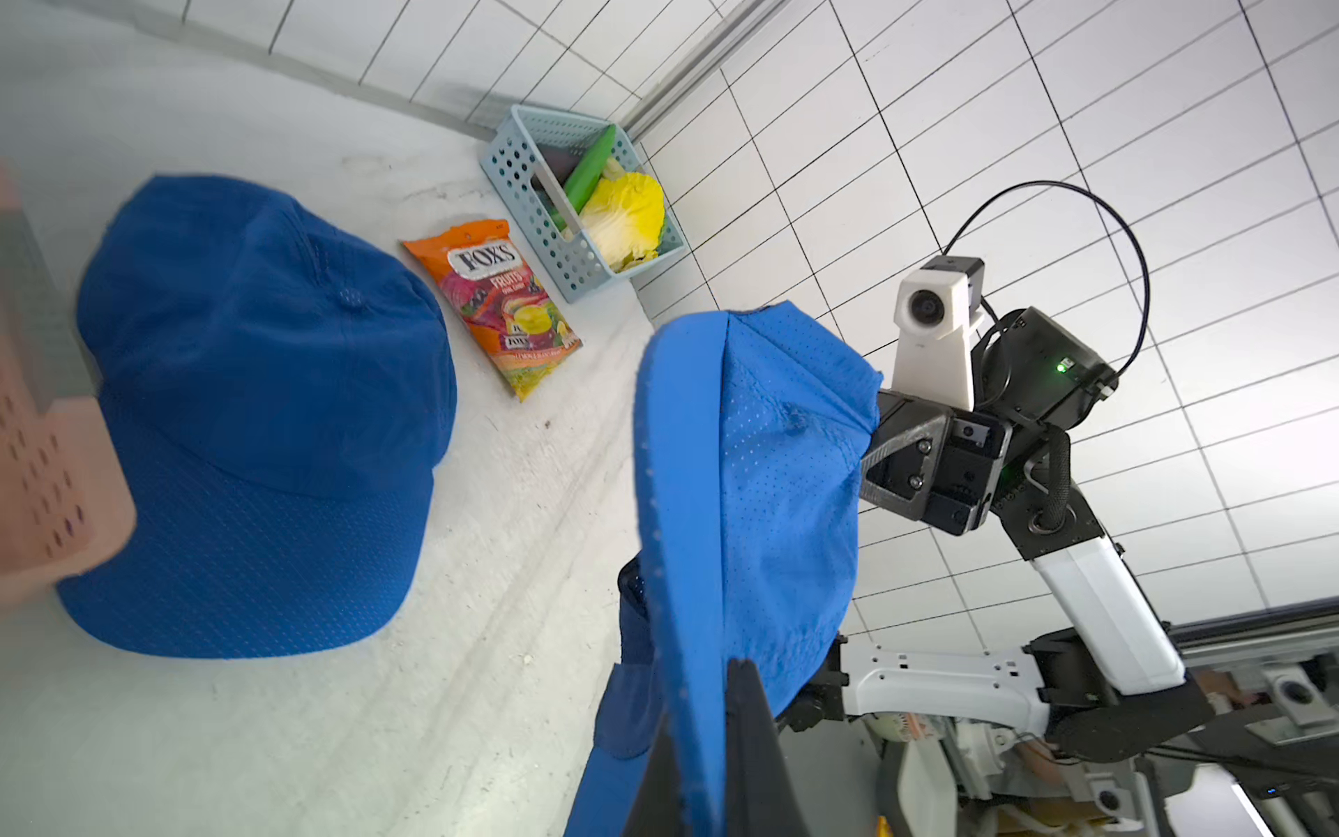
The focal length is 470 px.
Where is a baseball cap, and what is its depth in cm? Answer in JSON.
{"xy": [267, 338], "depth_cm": 25.2}
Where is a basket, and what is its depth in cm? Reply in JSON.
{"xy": [523, 126], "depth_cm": 52.6}
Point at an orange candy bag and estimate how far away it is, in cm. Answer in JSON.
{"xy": [481, 271], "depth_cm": 47.5}
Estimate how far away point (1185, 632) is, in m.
0.652
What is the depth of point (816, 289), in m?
0.746
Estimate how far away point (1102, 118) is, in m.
0.571
